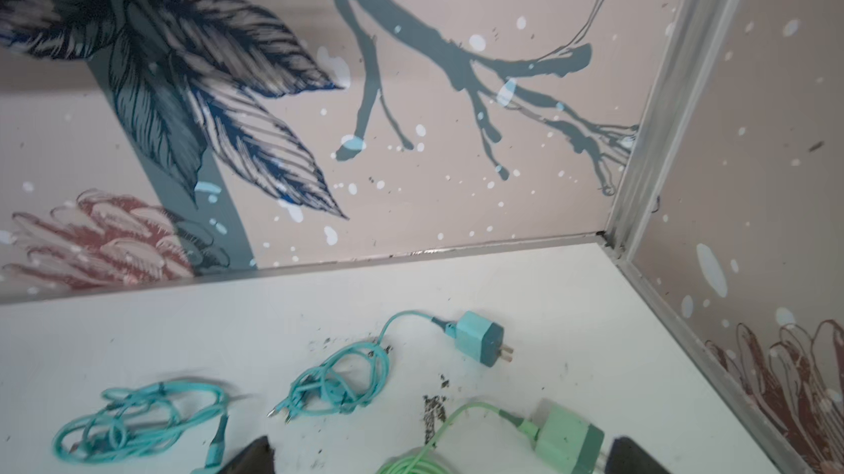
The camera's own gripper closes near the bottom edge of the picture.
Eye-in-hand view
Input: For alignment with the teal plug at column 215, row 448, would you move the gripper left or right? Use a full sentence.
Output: To grasp the teal plug at column 215, row 448, the jaws have to slide left.
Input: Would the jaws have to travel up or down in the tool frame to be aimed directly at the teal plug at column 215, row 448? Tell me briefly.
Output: Move down.
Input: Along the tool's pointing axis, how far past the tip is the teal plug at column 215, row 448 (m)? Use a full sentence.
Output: The forward distance from the fingertips along the gripper's pointing direction to the teal plug at column 215, row 448 is 0.116 meters.
